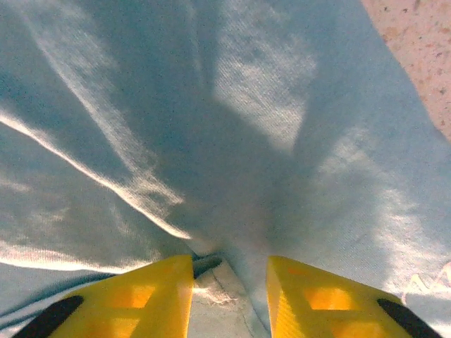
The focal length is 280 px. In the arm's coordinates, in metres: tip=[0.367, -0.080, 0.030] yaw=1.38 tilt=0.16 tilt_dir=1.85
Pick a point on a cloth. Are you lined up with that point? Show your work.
Cloth: at (248, 130)
Where the gripper would land: (223, 241)
Offset right in the picture ≈ 0.008 m
Offset up in the picture ≈ 0.044 m
Picture right, in the arm's axes = (cos(yaw), sin(yaw)) = (cos(1.38), sin(1.38)) = (0.190, 0.982)
Picture up, in the arm's axes = (-sin(yaw), cos(yaw)) = (-0.982, 0.190)
Move = offset right * picture right + offset up * picture up = 0.008 * (0.190, 0.982) + 0.044 * (-0.982, 0.190) = (-0.042, 0.016) m
New position = tip + move = (0.367, -0.080) + (-0.042, 0.016) = (0.325, -0.064) m
Length of the move = sqrt((-0.042)^2 + 0.016^2) = 0.045 m
Lined up (within 0.02 m)? 0.045 >= 0.02, so no
